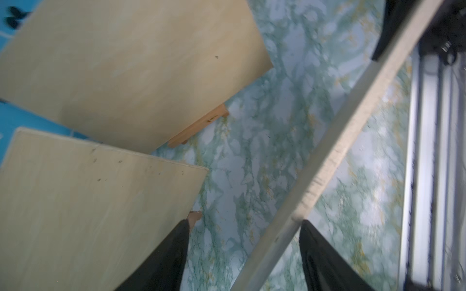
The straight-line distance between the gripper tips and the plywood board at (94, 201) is 10.4 centimeters.
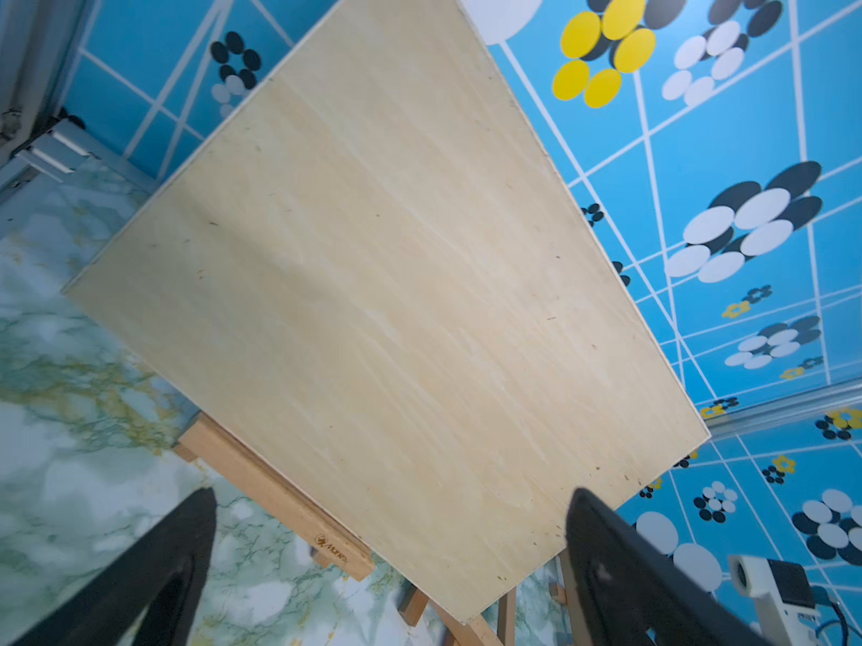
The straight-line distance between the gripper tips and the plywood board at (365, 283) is 16.9 centimeters.
